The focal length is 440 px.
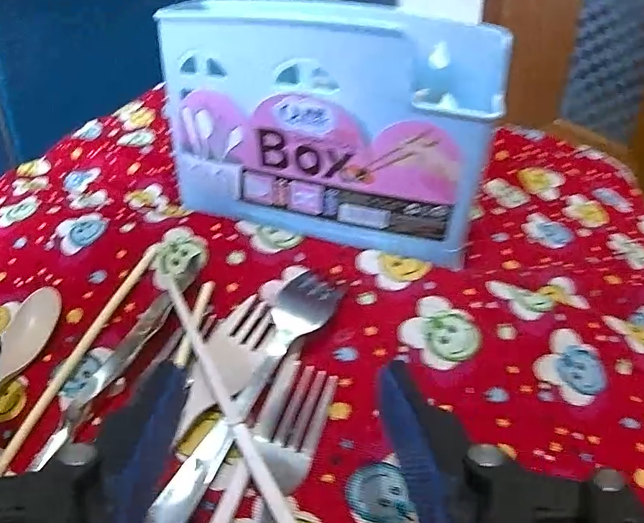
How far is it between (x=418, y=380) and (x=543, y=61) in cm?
127.9

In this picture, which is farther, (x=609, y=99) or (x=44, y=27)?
(x=609, y=99)

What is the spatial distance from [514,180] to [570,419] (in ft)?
0.775

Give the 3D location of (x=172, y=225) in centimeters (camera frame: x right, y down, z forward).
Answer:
(-8.9, -2.2, 25.2)

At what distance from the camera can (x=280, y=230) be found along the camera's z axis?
265mm

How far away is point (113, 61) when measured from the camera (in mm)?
615

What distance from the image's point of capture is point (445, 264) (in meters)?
0.254

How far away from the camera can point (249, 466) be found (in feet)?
0.498

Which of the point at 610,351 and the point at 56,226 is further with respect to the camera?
the point at 56,226

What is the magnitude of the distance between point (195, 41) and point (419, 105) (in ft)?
0.398

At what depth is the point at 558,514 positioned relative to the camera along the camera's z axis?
0.211 ft

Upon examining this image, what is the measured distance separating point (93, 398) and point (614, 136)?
142.7cm

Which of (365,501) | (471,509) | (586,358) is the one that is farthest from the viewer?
(586,358)

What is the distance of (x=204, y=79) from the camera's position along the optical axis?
0.722 ft

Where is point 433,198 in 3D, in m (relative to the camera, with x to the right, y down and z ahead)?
(0.060, -0.033, 0.227)

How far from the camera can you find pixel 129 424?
82 millimetres

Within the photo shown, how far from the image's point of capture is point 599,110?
1.084m

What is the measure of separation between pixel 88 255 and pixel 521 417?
25.0 centimetres

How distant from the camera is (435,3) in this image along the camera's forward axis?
1.211 metres

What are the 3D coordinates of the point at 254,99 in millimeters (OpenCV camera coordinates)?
(-34, -84, 217)

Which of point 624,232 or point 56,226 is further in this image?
point 624,232

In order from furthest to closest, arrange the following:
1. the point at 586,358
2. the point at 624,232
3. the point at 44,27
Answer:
the point at 44,27, the point at 624,232, the point at 586,358

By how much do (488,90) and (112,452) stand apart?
9.49 inches
